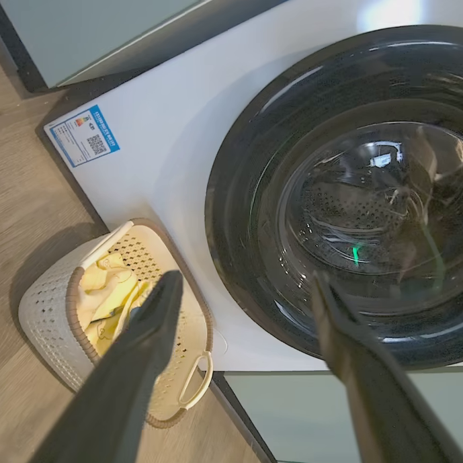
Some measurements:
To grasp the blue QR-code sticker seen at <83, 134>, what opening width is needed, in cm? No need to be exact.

7

